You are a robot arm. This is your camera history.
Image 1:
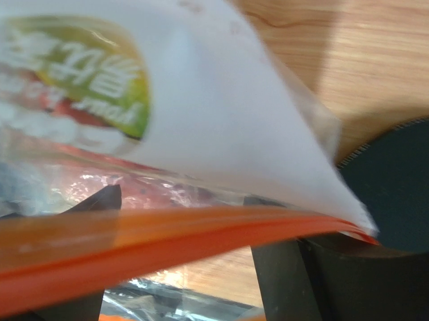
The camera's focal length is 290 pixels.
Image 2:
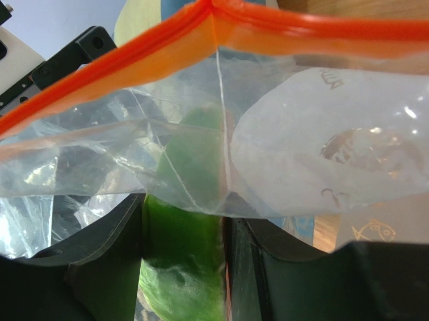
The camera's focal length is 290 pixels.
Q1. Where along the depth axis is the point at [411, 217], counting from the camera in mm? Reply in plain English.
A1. Looks like 265 mm.

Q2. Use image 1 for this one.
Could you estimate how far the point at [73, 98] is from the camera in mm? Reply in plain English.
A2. The point at [73, 98] sits about 141 mm away.

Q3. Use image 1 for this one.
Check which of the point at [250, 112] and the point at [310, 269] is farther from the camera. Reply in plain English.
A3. The point at [250, 112], by depth.

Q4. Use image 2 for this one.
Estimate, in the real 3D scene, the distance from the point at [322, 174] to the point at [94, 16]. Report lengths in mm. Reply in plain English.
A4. It's about 762 mm.

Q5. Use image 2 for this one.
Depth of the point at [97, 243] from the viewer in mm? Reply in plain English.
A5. Its depth is about 75 mm.

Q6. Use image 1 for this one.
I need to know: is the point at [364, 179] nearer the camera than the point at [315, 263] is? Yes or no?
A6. No

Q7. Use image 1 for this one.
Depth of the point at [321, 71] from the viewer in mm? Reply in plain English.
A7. It's roughly 155 mm from the lens.

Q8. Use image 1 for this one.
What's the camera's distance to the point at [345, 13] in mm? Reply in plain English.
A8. That's 140 mm.

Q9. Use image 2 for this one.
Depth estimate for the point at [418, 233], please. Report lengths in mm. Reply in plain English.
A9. The point at [418, 233] sits about 268 mm away.

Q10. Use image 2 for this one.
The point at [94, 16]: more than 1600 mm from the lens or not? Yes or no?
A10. No

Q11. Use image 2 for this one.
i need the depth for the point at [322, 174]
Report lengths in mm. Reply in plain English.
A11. Roughly 237 mm.

